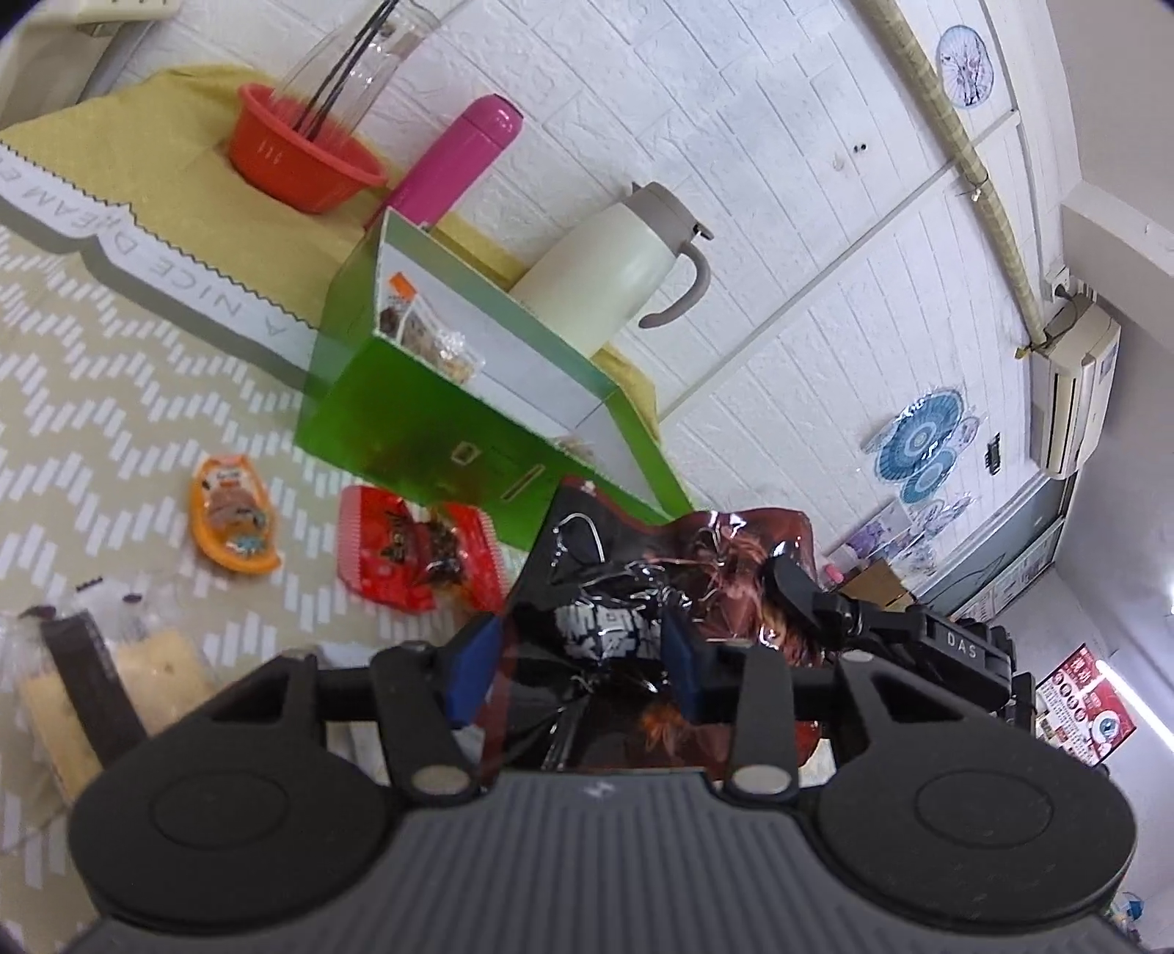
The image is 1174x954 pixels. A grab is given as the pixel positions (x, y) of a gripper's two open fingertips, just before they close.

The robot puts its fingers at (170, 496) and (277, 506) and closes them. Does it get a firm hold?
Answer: Yes

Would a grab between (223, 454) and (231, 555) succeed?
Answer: No

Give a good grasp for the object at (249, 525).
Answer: [[161, 508], [293, 527]]

